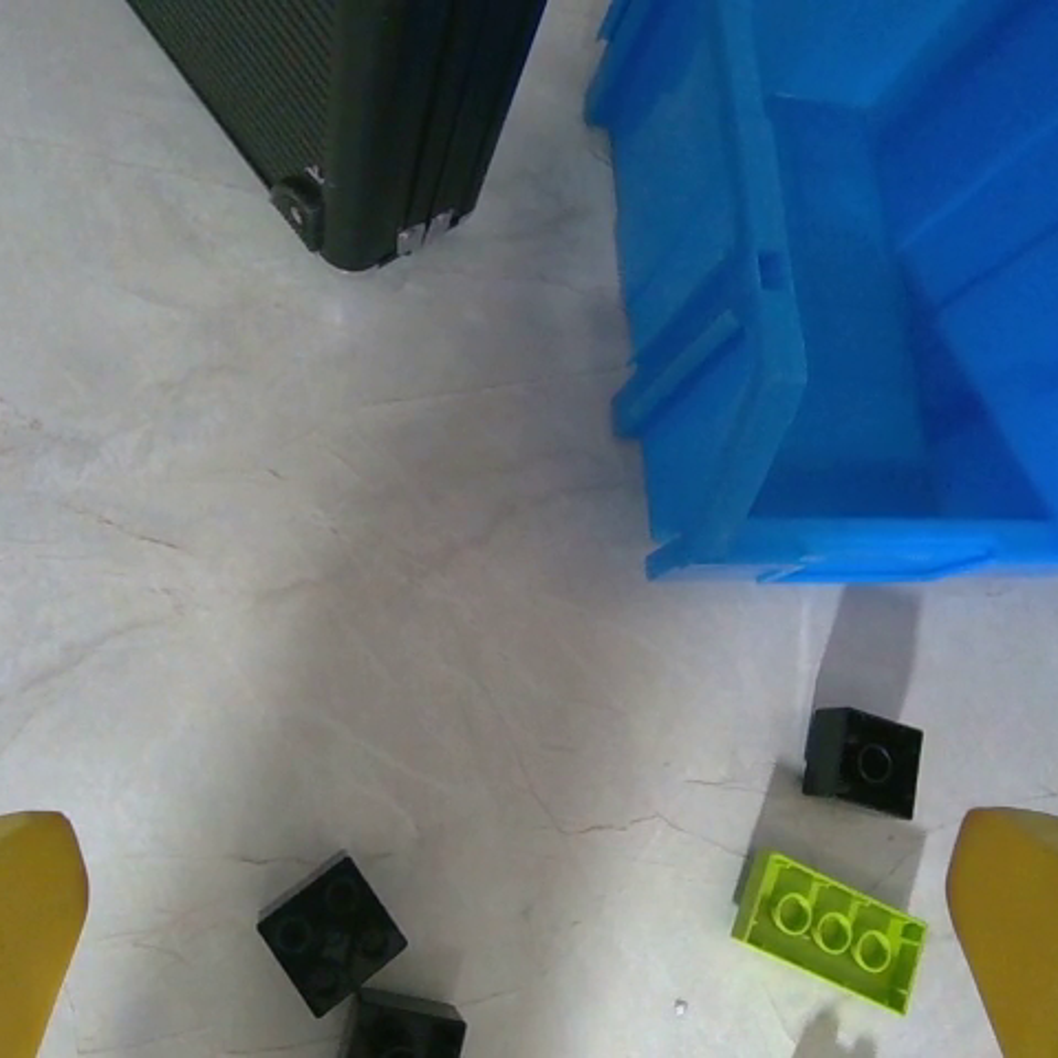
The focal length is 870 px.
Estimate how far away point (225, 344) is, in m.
0.300
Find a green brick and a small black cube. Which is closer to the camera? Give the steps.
Green brick: at (801, 915), depth: about 28.7 cm
Small black cube: at (391, 1026), depth: about 24.1 cm
Compare the depths: 24.1 < 28.7
Closer to the camera: small black cube
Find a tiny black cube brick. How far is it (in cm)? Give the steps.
Position in the image: (331, 935)
Edges: (284, 970), (378, 901)
Size in the image = sqrt((378 - 284)^2 + (970 - 901)^2) = 117 px
Real size: about 3.1 cm
Depth = focal length * real size / size in the image = 870 * 3.1 / 117 = 23.1 cm
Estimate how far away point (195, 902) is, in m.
0.256
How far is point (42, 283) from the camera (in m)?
0.290
